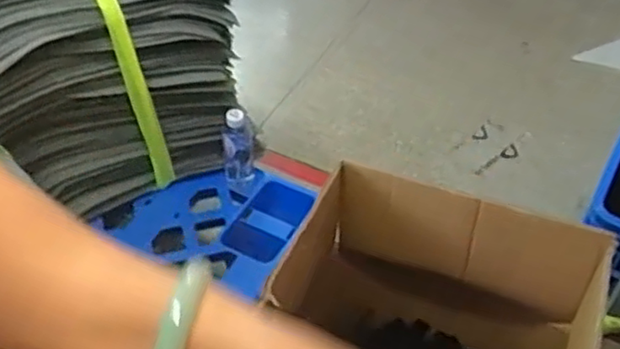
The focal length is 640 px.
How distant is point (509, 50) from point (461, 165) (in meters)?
0.567

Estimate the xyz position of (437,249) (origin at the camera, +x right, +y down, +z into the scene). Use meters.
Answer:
(0.167, 0.099, 0.841)

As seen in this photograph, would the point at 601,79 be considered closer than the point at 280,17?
Yes

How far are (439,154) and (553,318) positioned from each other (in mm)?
753

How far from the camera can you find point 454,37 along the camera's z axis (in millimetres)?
2013

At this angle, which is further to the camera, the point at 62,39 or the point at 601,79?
the point at 601,79

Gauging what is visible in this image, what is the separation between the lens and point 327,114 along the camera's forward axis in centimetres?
167.8

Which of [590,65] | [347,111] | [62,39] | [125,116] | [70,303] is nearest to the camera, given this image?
[70,303]

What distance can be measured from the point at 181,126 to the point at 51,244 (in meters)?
0.901

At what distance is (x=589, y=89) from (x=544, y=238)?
1223 millimetres

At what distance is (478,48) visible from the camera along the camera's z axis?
1.936 metres

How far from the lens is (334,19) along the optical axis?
204.8 cm

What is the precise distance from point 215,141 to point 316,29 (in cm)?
84.9

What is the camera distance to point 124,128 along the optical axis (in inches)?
44.60

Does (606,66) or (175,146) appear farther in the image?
(606,66)

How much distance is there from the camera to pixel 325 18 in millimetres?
2042

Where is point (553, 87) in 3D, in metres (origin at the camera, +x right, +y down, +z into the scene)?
(0.698, -0.250, 1.844)

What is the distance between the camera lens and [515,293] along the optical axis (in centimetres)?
82.2

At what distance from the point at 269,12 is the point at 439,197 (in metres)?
1.402

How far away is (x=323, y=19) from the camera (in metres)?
2.032

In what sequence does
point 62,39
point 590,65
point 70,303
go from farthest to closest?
1. point 590,65
2. point 62,39
3. point 70,303

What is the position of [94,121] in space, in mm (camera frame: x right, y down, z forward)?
(-373, -91, 1115)

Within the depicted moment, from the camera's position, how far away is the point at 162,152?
1.163 metres
